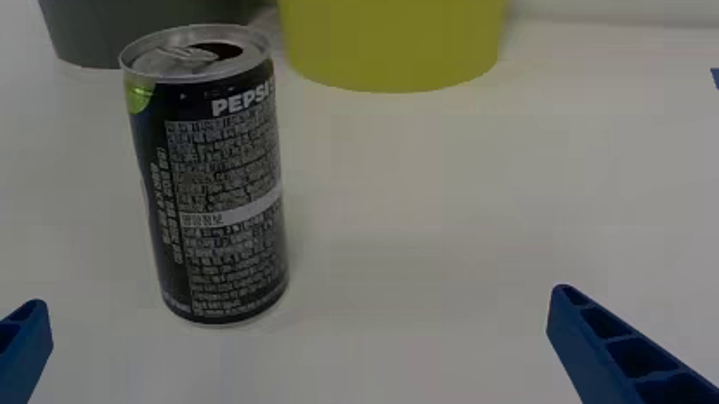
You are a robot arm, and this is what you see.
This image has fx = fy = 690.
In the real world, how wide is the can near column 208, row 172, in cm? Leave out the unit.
4.8
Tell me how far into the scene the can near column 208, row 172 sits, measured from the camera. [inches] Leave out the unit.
8.9
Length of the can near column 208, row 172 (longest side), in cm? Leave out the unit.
11.2
